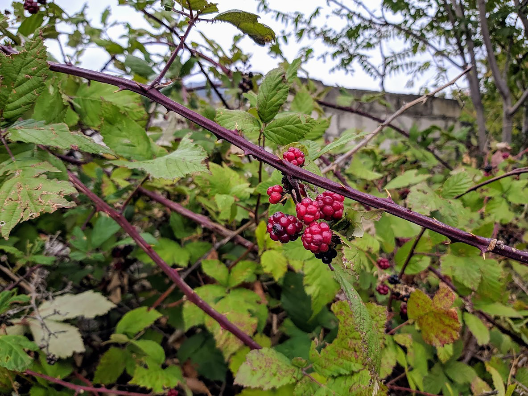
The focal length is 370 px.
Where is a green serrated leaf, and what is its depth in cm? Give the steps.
Position in the image: (53, 137)
Endpoints: (9, 128), (111, 150)
Apparent size = sqrt((111 - 9)^2 + (150 - 128)^2) = 104 px
Physical size: about 6.4 cm
Distance = focal length * physical size / apparent size = 370 * 6.4 / 104 = 22.8 cm
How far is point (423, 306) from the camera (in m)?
0.289
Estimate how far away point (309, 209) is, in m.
0.184
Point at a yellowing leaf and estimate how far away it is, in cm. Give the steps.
Position in the image: (267, 370)
Endpoints: (237, 372), (300, 370)
Apparent size = sqrt((300 - 237)^2 + (372 - 370)^2) = 63 px
Physical size: about 4.4 cm
Distance = focal length * physical size / apparent size = 370 * 4.4 / 63 = 25.8 cm
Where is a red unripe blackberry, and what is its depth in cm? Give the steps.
Position in the image: (316, 237)
Endpoints: (310, 250), (324, 223)
Apparent size = sqrt((324 - 310)^2 + (250 - 223)^2) = 30 px
Physical size: about 1.5 cm
Distance = focal length * physical size / apparent size = 370 * 1.5 / 30 = 18.5 cm
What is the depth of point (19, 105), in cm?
22.7
